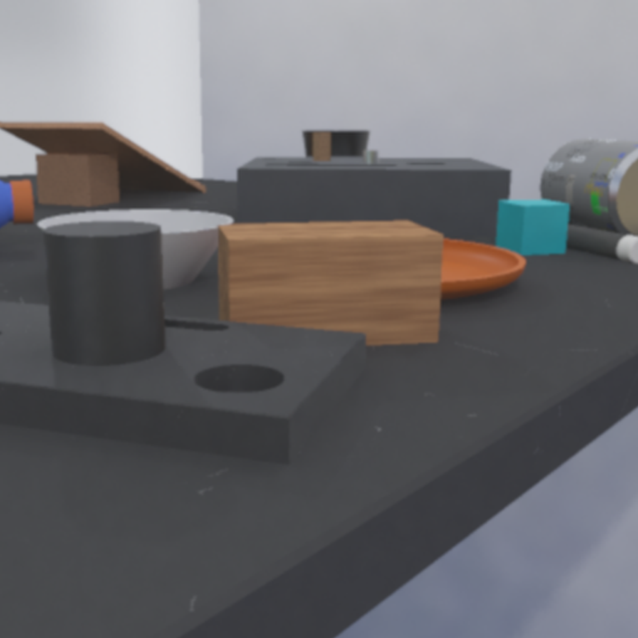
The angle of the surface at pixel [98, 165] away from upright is 0°.
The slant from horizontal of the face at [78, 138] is 21°.
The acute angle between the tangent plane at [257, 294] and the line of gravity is 0°.
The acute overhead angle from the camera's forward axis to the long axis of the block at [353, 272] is 78°.
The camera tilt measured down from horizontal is 14°.
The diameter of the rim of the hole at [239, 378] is 0.028 meters.
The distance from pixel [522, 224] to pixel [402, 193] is 0.117 meters.
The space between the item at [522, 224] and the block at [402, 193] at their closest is 0.049 meters.
